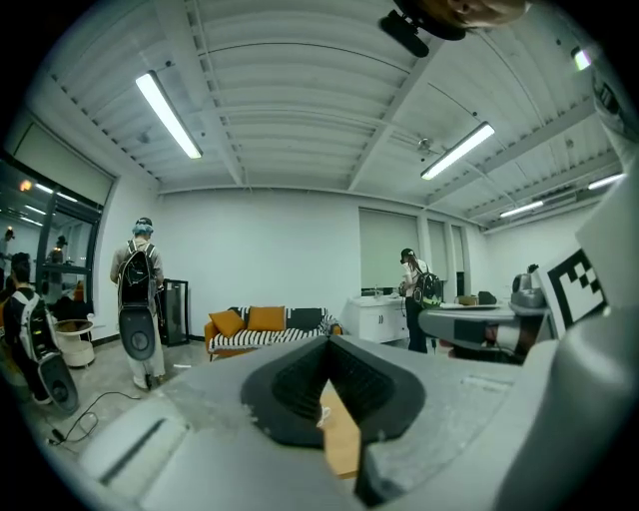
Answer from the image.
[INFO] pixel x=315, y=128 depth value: 1.440 m
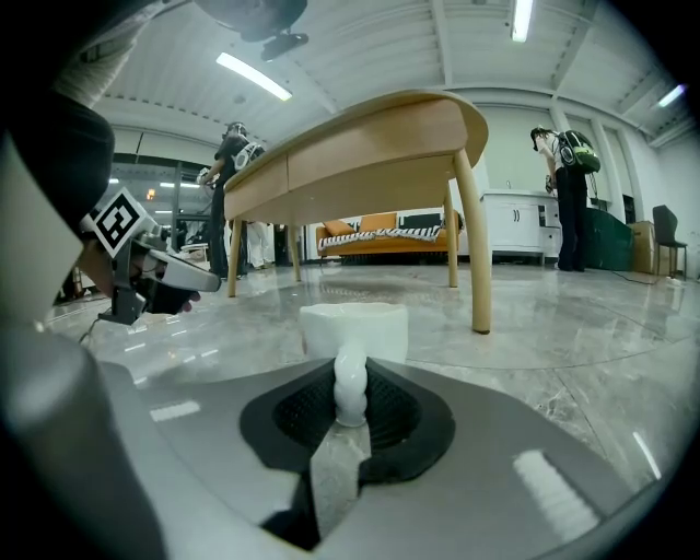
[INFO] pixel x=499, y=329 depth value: 0.246 m
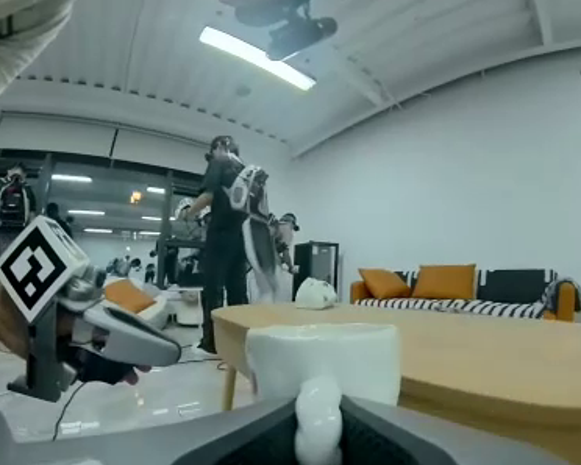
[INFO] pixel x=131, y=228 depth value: 3.057 m
